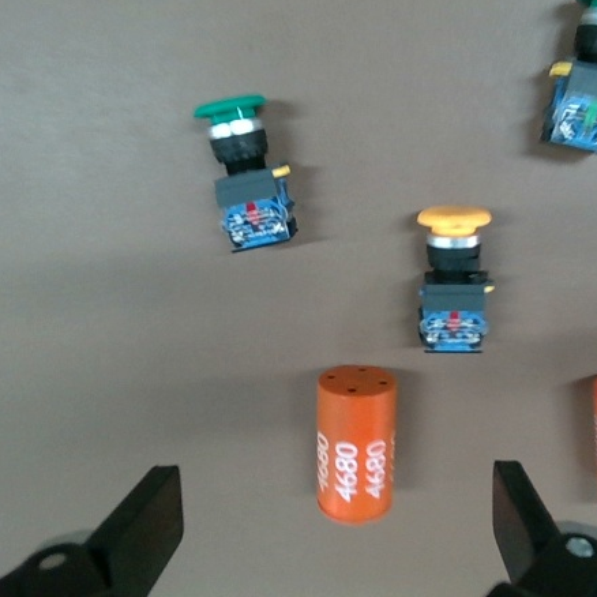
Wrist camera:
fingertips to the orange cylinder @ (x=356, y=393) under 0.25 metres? Yep
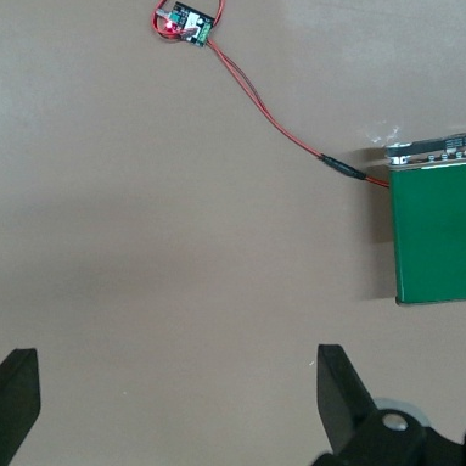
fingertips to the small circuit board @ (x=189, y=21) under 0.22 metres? Nope
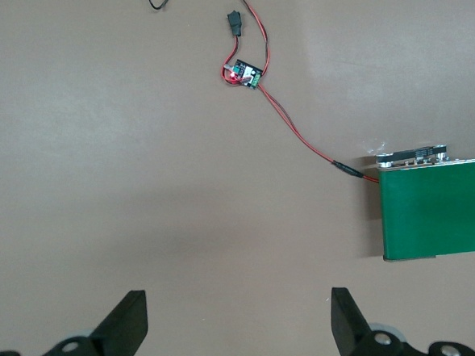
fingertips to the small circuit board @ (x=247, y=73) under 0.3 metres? Nope
